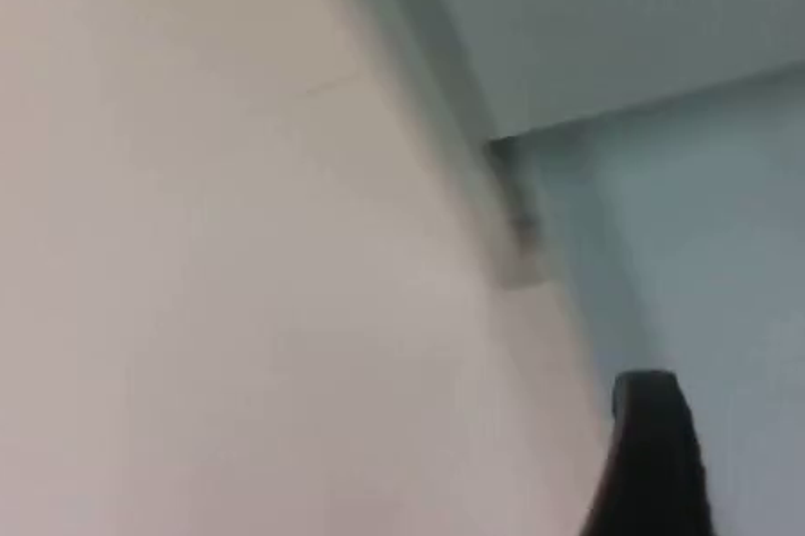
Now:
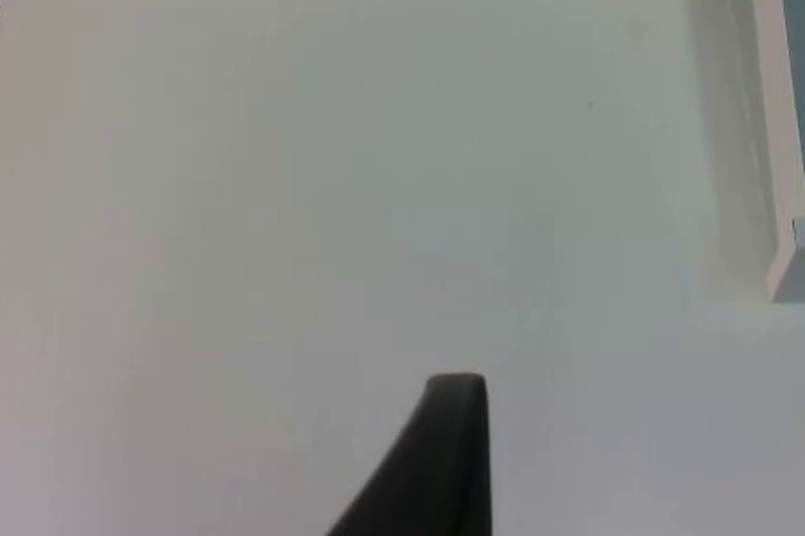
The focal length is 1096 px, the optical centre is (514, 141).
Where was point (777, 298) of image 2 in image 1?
out of view
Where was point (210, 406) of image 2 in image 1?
out of view
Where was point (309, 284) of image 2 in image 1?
out of view
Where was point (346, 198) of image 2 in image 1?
out of view
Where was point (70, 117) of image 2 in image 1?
out of view
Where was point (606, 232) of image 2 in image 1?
out of view
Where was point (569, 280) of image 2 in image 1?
out of view
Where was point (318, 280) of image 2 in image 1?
out of view
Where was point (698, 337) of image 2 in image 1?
out of view
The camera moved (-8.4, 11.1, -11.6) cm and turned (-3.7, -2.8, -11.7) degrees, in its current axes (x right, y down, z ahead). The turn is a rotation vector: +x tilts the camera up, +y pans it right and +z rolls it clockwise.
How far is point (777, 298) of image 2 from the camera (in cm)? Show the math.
In image 1: out of view, so can't triangulate
Depth by eye ≈ 44.3 cm
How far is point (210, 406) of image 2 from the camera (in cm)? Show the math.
In image 1: out of view, so can't triangulate
Depth by eye ≈ 44.5 cm
